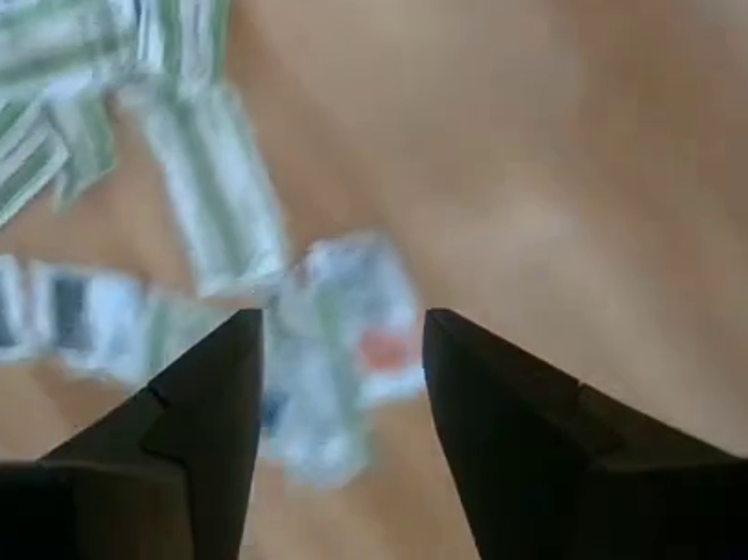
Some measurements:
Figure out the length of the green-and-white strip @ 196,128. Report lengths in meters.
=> 0.078
